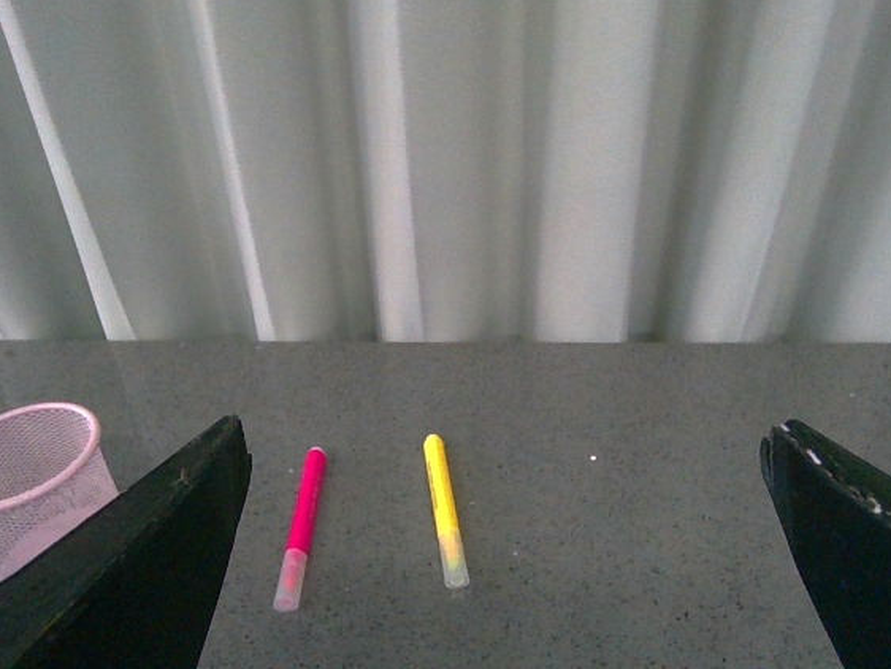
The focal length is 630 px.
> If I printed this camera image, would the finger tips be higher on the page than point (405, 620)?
Yep.
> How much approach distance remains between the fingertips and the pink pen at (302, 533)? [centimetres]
The pink pen at (302, 533): 21.2 centimetres.
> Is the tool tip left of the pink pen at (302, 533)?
Nope.
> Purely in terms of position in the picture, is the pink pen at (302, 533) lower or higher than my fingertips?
In the picture, the pink pen at (302, 533) appears lower than the fingertips.
